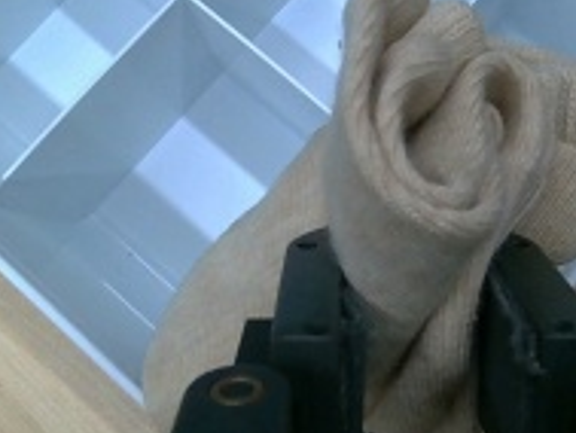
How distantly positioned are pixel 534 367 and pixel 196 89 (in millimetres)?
179

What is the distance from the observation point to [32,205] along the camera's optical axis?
0.658 ft

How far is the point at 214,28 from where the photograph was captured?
0.626ft

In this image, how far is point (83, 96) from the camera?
18.4 centimetres

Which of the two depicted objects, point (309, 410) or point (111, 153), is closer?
point (309, 410)

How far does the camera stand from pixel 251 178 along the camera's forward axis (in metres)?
0.23

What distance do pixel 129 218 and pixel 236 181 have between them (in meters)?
0.04

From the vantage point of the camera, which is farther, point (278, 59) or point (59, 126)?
point (278, 59)

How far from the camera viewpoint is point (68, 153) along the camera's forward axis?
0.645 ft

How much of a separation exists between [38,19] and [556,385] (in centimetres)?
22.8

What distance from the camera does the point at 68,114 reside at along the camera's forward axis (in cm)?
18.4

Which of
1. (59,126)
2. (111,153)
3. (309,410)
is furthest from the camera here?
(111,153)

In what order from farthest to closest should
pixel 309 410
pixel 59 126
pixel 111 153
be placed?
pixel 111 153
pixel 59 126
pixel 309 410

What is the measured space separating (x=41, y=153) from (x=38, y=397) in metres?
0.09

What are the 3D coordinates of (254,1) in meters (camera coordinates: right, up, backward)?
(-0.010, 0.070, -0.219)

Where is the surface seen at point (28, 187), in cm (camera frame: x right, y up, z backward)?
(-7.2, 0.8, -19.3)

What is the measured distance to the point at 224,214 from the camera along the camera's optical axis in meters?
0.23

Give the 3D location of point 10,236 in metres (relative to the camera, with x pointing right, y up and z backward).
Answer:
(-0.069, -0.005, -0.173)

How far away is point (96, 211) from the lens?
0.762ft

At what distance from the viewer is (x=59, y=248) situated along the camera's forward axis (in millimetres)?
198

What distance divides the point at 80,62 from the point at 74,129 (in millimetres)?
62

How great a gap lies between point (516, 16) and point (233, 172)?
0.11m
